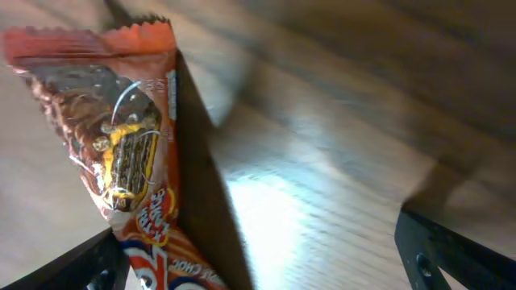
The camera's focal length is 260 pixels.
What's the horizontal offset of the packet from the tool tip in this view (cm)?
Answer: left 4.7
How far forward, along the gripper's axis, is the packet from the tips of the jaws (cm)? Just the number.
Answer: 0.8
